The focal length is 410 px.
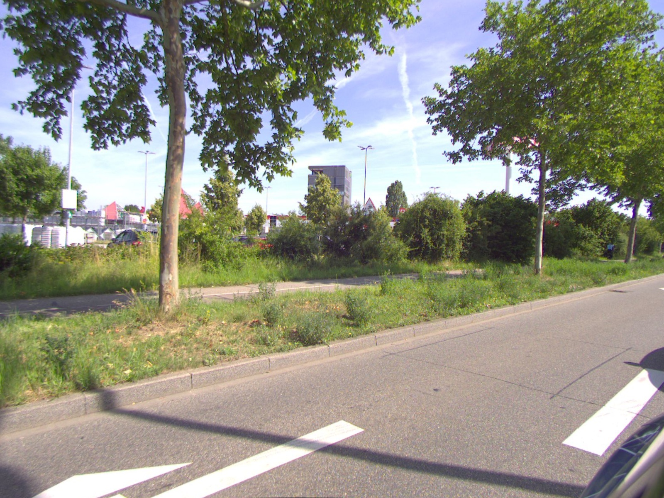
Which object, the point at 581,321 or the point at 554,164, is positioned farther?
the point at 554,164

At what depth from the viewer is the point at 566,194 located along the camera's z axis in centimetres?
3010

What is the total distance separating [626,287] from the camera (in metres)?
16.1

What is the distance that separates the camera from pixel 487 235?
31625mm

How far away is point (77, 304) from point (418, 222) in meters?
18.4

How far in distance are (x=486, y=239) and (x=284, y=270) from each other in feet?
58.1

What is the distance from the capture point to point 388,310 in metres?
7.98

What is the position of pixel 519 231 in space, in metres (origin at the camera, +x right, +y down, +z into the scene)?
(13.08, -1.19, 29.98)

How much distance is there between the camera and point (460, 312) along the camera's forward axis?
8351mm

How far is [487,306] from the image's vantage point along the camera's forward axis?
9085 mm

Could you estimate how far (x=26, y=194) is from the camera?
1074 inches

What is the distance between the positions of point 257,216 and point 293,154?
1748 inches

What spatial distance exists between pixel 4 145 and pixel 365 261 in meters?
26.0

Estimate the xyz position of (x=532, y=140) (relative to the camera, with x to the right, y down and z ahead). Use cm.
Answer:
(888, -465, 1908)

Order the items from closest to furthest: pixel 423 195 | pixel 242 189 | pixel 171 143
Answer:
pixel 171 143, pixel 242 189, pixel 423 195

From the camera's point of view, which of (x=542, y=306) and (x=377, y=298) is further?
(x=542, y=306)

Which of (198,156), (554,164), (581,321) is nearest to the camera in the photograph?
(581,321)

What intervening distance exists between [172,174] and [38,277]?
24.7ft

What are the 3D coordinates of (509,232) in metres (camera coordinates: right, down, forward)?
(12.42, -1.12, 30.07)

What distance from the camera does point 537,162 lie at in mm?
16274

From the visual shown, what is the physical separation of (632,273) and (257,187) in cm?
1906

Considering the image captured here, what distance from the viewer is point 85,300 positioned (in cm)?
946
